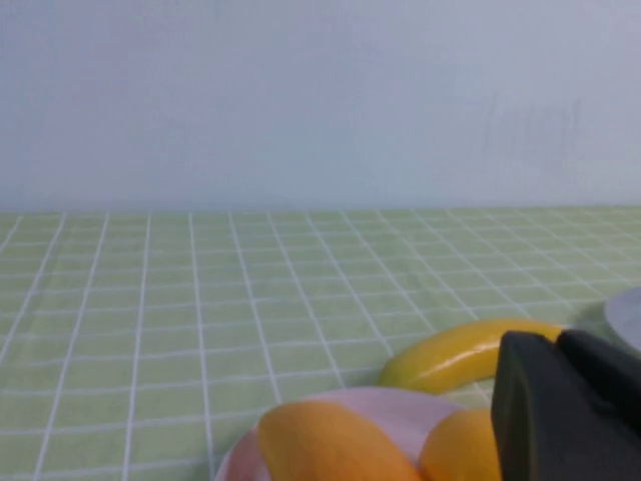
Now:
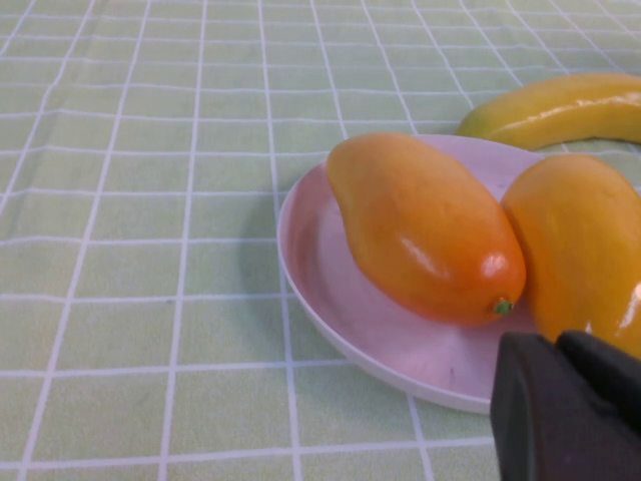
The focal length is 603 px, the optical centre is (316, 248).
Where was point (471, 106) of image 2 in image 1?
[389, 352]
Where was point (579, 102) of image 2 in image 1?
[479, 347]
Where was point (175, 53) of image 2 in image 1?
[116, 321]
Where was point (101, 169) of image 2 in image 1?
[38, 452]
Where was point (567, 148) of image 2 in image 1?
[478, 386]
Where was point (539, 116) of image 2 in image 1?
[446, 362]
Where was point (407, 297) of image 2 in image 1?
out of view
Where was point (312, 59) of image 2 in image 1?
[244, 316]
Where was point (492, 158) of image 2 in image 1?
[411, 405]
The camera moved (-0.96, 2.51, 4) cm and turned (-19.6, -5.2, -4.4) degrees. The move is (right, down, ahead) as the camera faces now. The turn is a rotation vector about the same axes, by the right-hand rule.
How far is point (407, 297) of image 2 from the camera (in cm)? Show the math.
In image 1: out of view, so can't triangulate
Depth by eye: about 24.6 cm
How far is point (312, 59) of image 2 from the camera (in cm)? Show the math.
In image 1: (244, 316)
Lens distortion: small
Without the rotation = (244, 316) rotated by (19.6, 5.2, 4.4) degrees = (302, 103)
Shift in y = 103 - 59 = 44 px
Pixels from centre = 103 - 248 = -145 px
Depth = (focal length * move down - pixels from centre * move ahead) / shift = (603 * 2.51 - (-145) * 4) / 44 = (1513.53 - (-580)) / 44 = 2093.53 / 44 = 47.6 cm
